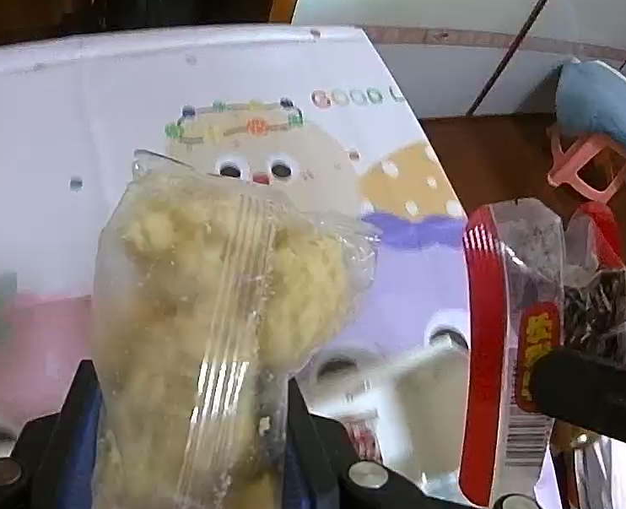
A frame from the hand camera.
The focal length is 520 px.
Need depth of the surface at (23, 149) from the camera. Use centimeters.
approx. 37.6 cm
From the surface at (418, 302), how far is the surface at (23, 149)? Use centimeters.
approx. 35.1 cm
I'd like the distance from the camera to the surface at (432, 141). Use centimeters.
approx. 151.9 cm
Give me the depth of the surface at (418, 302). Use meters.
approx. 0.421 m
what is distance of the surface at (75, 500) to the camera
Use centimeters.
approx. 7.3 cm
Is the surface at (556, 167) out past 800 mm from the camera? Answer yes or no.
yes
